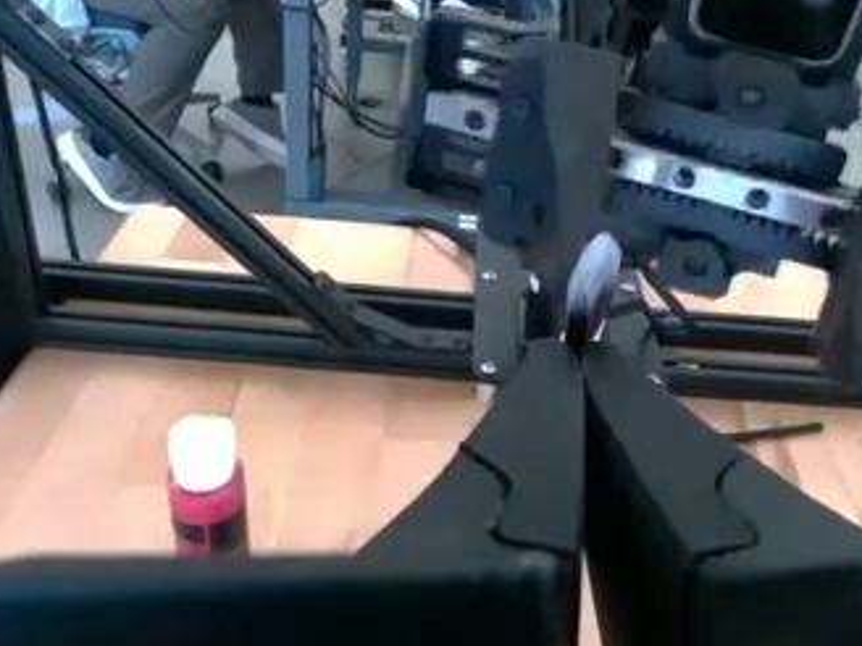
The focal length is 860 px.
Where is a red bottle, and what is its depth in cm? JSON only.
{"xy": [203, 450], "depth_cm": 36.5}
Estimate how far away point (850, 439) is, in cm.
55.7
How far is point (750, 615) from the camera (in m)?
0.053
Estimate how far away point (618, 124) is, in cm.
24.0
